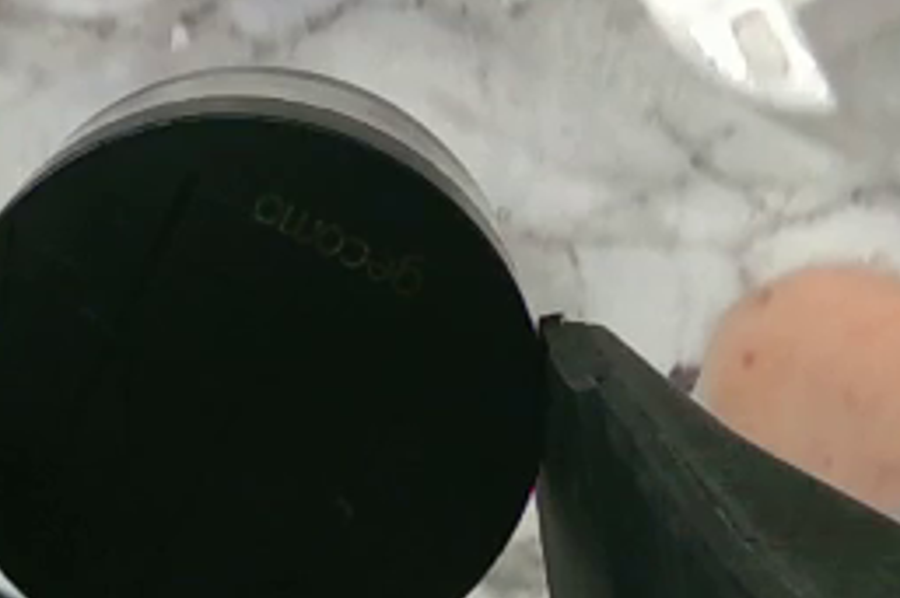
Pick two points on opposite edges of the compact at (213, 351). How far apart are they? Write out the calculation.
True span ≈ 6.0 cm
Edges: (37, 175), (458, 596)
Span in pixels = √((458 − 37)² + (596 − 175)²) = 595 px
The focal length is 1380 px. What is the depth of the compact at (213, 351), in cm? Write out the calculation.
Distance = focal length × true span / span in pixels = 1380 × 6.0 / 595 = 13.9 cm
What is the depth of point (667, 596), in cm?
9.6
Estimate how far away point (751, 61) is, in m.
0.180
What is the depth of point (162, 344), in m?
0.135
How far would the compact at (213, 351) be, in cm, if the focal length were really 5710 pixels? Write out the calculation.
Distance = focal length × true span / span in pixels = 5710 × 6.0 / 595 = 57.6 cm
